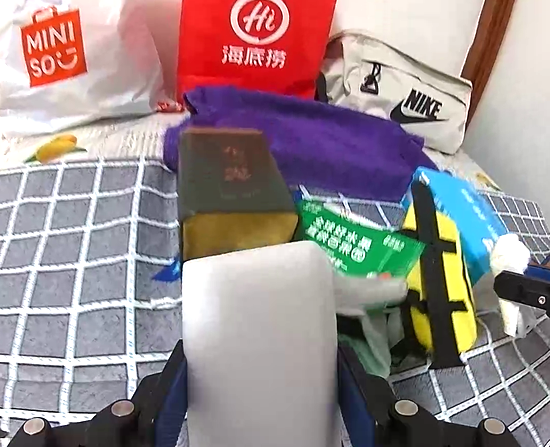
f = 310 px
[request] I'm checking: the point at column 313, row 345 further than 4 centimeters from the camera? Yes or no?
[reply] yes
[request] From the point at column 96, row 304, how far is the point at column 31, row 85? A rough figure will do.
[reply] 32 centimeters
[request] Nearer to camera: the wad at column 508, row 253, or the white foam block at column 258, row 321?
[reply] the white foam block
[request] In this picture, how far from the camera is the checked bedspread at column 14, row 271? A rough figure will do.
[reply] 18 centimeters
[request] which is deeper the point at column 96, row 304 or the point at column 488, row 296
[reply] the point at column 488, row 296
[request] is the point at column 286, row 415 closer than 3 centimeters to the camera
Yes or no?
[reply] no
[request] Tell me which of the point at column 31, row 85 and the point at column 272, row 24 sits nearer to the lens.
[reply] the point at column 31, row 85
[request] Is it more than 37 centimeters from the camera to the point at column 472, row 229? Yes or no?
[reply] no
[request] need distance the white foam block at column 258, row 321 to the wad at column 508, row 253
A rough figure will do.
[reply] 18 centimeters
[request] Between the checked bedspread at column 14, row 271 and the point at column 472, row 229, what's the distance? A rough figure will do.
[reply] 40 centimeters
